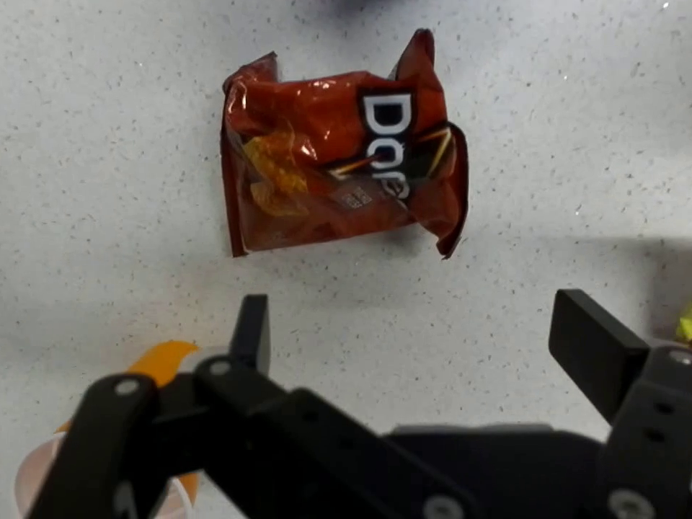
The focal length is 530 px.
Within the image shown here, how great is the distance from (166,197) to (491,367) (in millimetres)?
232

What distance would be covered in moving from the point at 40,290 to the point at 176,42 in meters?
0.185

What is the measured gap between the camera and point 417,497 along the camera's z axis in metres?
0.072

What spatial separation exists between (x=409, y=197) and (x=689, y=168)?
0.565 ft

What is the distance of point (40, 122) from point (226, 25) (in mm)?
129

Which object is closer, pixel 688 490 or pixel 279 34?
pixel 688 490

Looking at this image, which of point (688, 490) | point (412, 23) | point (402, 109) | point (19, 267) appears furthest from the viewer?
point (19, 267)

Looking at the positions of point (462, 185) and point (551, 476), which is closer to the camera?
point (551, 476)

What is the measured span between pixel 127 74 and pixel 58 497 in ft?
0.903

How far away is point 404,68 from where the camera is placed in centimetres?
23.0

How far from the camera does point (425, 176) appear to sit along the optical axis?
23.2 cm

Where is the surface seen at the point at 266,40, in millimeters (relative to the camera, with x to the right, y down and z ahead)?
(-44, -121, 290)

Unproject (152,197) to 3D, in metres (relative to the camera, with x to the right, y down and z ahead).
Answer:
(-0.120, -0.039, 0.319)

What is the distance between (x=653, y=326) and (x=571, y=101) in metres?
0.146

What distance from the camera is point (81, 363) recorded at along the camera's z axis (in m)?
0.355

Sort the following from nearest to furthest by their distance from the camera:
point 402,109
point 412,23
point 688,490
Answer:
1. point 688,490
2. point 402,109
3. point 412,23

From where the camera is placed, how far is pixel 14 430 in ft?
1.222

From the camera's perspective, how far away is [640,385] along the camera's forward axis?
10.1cm

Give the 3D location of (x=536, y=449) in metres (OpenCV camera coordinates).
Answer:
(0.033, 0.033, 0.093)

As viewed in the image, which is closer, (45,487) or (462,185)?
(45,487)

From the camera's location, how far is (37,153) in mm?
313

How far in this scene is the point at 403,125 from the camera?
0.740ft

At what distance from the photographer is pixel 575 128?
300mm
